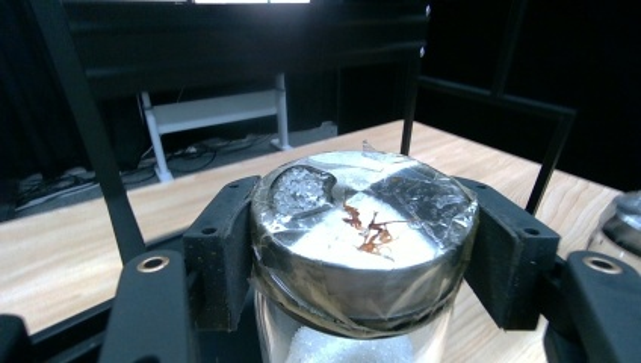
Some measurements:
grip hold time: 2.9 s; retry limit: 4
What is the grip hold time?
2.9 s
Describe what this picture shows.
A black robotic gripper is around a clear container with a shiny silver lid, above a light wood-grain surface, with a black metal frame and a dark room behind.
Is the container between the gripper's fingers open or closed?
Closed, with its lid on.
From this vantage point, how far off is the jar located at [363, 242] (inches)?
2.7 in
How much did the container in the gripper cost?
The photo can't show that.
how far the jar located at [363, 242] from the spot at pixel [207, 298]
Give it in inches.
1.4 in
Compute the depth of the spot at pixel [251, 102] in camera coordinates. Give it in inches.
68.2 in
